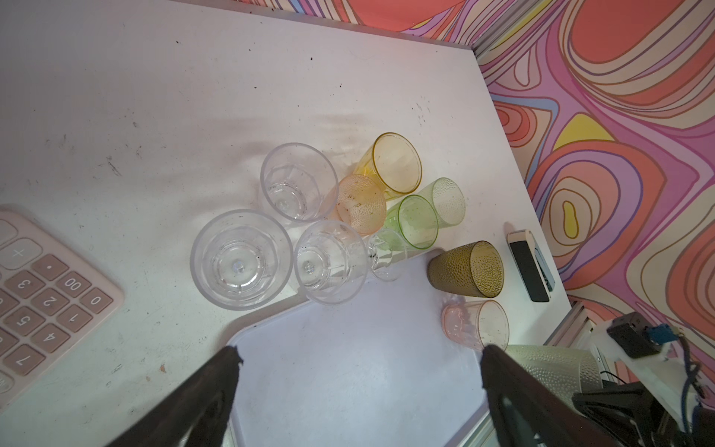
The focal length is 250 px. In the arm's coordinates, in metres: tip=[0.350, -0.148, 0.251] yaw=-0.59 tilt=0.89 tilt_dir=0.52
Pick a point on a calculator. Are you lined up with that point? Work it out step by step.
Calculator: pixel (75, 308)
Where the gripper would land if lowered vertically: (260, 325)
Gap right in the picture ≈ -0.154 m
Gap up in the picture ≈ 0.021 m
Picture right, in the arm's axes = (cos(yaw), sin(yaw)) = (cos(-0.59), sin(-0.59)) = (0.831, -0.556)
Picture up, in the arm's axes = (-sin(yaw), cos(yaw)) = (0.556, 0.831)
Move = gap right × picture right + gap up × picture up = -0.154 × (0.831, -0.556) + 0.021 × (0.556, 0.831) = (-0.116, 0.103) m
Goal = tip + move = (0.350, -0.148) + (-0.116, 0.103) = (0.234, -0.045) m
Distance to move = √((-0.116)² + 0.103²) = 0.155 m
Lined up (within 0.02 m)? 0.155 ≥ 0.02, so no
